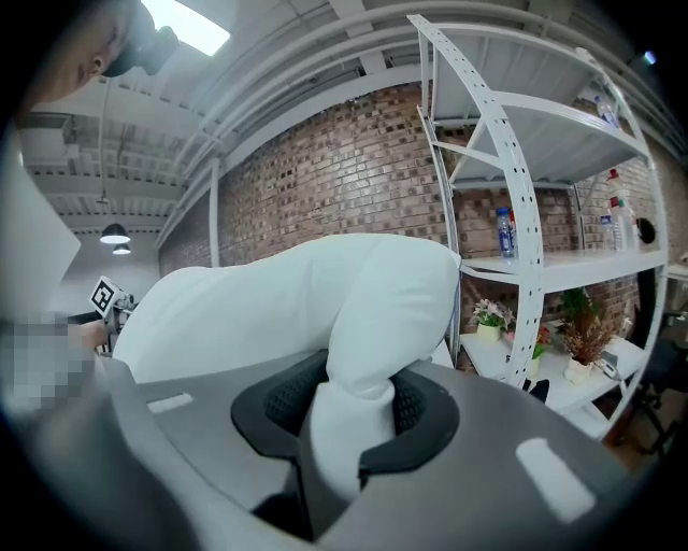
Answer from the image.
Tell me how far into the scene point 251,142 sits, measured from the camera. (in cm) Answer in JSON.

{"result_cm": 138.2}

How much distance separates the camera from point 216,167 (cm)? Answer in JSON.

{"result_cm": 146.1}

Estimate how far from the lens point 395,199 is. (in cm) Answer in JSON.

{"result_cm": 91.0}

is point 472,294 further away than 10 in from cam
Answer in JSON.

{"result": true}

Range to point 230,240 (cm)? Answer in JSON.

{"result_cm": 161.8}

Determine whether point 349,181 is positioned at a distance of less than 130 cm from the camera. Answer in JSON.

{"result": true}

